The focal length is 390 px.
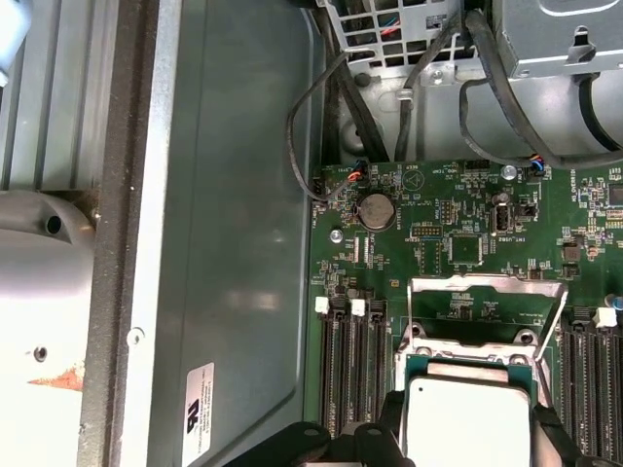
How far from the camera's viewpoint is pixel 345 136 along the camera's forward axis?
0.774 feet

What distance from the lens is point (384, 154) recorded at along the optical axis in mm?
227

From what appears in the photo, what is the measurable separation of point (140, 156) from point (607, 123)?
22.5cm

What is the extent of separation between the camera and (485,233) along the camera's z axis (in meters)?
0.198

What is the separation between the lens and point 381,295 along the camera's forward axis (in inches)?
8.28

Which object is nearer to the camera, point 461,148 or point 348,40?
point 348,40

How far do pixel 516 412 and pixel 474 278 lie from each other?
86 millimetres

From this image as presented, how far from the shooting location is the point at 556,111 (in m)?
0.203

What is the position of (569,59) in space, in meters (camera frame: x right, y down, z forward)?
(0.089, -0.062, 0.131)

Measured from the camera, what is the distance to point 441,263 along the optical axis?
0.203m

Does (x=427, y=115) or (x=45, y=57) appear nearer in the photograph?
(x=427, y=115)

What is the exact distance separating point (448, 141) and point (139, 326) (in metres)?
0.194

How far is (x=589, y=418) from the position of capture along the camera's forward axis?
17.9 centimetres

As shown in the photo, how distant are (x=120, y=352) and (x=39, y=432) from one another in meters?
0.272

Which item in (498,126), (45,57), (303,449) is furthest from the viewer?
(45,57)

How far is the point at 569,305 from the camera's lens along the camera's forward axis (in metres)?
0.184

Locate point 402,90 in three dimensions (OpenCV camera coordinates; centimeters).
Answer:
(5.3, -8.6, 22.0)

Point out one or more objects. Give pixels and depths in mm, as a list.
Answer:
- cpu cover [488, 285]: 193 mm
- green board [438, 209]: 205 mm
